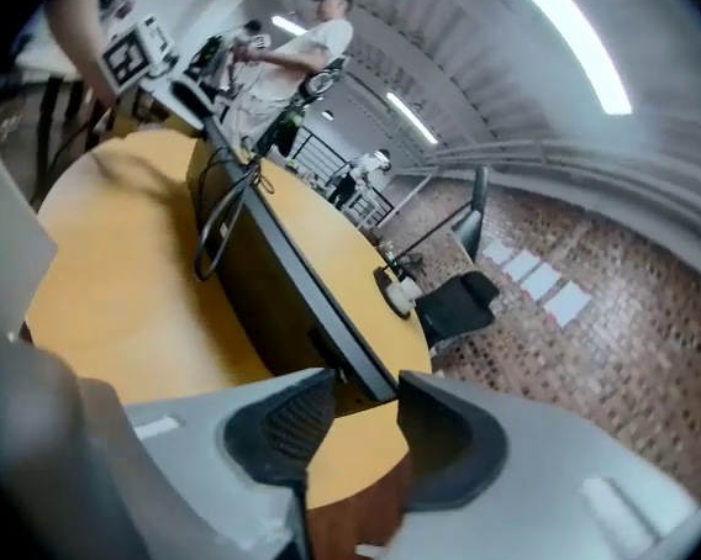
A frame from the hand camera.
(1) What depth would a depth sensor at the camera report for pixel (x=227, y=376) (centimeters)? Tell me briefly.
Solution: It's about 15.3 centimeters away.
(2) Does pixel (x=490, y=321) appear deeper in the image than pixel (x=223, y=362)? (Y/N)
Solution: Y
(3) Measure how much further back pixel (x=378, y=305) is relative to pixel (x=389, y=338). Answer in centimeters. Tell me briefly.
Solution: Close to 7.9 centimeters.
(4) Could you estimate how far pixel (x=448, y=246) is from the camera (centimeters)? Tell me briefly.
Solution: 231.3 centimeters from the camera.
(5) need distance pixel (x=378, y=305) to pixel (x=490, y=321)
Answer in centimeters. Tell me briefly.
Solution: It comes to 97.0 centimeters.
